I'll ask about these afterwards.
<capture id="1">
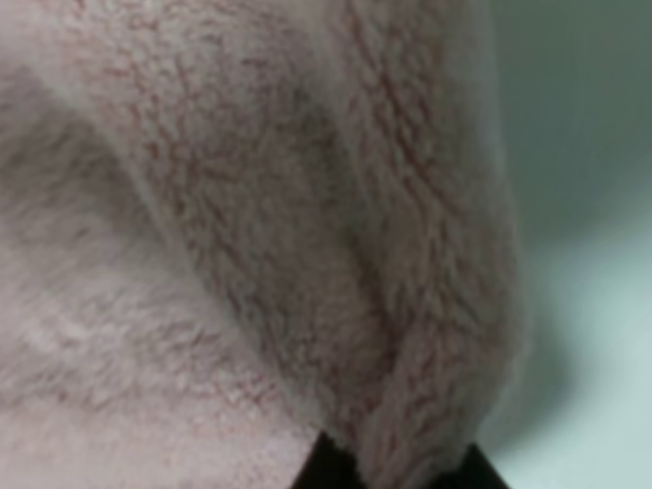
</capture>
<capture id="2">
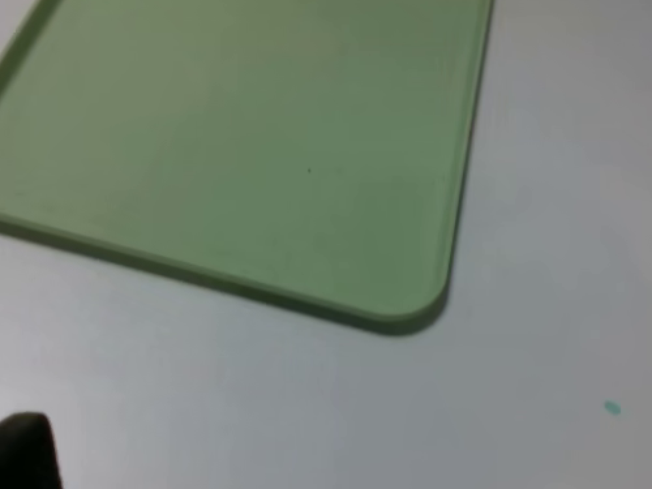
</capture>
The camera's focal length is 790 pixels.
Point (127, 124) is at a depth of 43.1 centimetres.
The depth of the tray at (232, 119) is 44.1 centimetres.
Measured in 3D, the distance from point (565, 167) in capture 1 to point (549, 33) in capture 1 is 1.9 centimetres.
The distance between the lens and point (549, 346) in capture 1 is 12.4 centimetres.
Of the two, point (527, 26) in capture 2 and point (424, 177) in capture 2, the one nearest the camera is point (424, 177) in capture 2.
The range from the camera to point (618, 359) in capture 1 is 12.4 centimetres.
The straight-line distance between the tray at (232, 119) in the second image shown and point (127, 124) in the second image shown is 5.6 centimetres.
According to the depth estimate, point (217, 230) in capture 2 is 40.1 centimetres from the camera.
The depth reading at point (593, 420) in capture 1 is 12.8 centimetres.
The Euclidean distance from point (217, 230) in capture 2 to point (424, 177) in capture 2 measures 11.8 centimetres.
